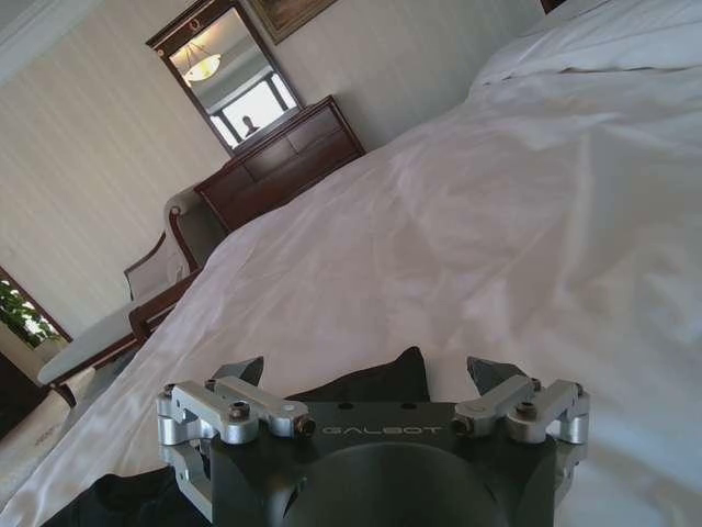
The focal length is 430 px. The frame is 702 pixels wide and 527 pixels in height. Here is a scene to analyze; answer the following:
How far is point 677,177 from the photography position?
35.4 centimetres

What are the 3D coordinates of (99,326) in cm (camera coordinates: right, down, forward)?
(-212.1, 50.9, 367.3)

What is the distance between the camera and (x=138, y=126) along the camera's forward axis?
10.936ft

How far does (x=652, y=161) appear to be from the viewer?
0.394 m

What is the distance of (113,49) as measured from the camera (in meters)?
3.135

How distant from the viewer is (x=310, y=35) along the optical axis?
3081 mm

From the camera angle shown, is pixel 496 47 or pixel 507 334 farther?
pixel 496 47

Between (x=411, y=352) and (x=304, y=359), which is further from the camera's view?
(x=304, y=359)

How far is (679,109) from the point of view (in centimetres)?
44.0

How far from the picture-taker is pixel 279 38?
3.084m

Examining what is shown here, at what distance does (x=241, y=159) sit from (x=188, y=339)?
2414mm

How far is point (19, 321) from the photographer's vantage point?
502.3cm

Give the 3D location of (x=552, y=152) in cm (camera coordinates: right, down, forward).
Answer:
(25.8, -14.4, 53.5)

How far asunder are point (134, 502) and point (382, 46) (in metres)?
3.302

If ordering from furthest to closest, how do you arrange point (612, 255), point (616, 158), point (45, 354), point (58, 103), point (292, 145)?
1. point (45, 354)
2. point (58, 103)
3. point (292, 145)
4. point (616, 158)
5. point (612, 255)

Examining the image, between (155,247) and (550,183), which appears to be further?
(155,247)

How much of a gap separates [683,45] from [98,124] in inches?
147.98

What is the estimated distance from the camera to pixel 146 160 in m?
3.431

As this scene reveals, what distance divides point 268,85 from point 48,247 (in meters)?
2.391

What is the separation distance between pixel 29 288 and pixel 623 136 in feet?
15.266

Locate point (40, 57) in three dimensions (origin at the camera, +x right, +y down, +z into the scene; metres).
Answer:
(-2.268, -1.555, 3.160)

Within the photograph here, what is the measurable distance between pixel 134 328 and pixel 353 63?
7.962 ft

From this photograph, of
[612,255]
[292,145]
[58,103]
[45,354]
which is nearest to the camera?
[612,255]
